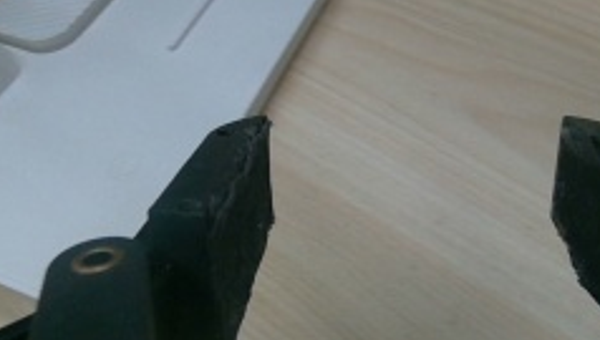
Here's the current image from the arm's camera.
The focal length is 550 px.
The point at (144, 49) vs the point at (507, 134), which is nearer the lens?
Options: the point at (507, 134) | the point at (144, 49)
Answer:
the point at (507, 134)
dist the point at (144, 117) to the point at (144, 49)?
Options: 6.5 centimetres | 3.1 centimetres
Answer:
3.1 centimetres
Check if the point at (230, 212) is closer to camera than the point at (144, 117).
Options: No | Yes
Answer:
Yes
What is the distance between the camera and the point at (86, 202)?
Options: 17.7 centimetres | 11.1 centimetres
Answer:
17.7 centimetres
